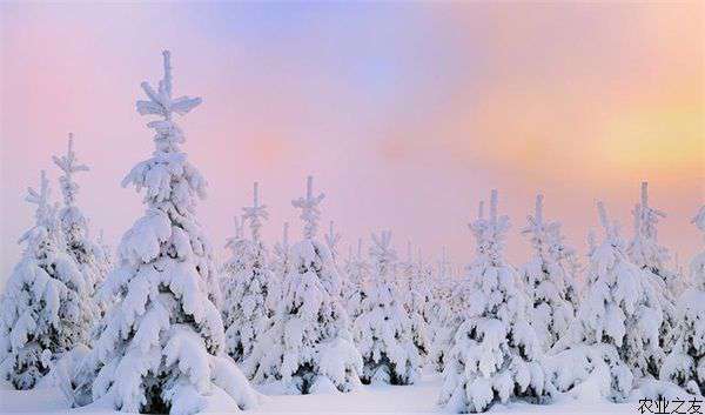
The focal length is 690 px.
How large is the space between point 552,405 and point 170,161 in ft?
52.2

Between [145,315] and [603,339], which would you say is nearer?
[145,315]

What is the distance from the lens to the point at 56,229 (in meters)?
32.0

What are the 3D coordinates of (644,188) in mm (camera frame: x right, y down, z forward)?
(13384, -862, 31500)

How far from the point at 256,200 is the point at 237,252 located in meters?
3.38

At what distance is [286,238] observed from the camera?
42.1m

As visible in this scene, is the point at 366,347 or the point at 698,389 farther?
the point at 366,347

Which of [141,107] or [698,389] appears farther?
[698,389]

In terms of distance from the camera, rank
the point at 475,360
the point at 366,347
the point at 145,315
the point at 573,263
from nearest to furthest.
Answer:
the point at 145,315 < the point at 475,360 < the point at 366,347 < the point at 573,263

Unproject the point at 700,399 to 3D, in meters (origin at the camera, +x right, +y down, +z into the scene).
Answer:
(12.98, 7.14, 25.61)

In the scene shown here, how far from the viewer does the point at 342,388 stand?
104 feet

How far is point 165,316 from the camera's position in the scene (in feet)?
64.7

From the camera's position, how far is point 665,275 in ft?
102

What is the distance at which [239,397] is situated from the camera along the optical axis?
2070 centimetres

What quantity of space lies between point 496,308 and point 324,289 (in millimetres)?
9387

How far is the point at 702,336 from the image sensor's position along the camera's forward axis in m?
26.0

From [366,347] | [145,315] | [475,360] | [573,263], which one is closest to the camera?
[145,315]

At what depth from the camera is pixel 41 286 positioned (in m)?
29.9

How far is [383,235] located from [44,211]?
1878 cm

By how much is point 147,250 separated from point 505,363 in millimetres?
13453

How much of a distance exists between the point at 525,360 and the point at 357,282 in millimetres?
20738

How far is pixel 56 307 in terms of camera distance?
29.9 m

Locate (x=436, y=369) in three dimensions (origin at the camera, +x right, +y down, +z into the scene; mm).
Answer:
(5742, 11083, 46969)
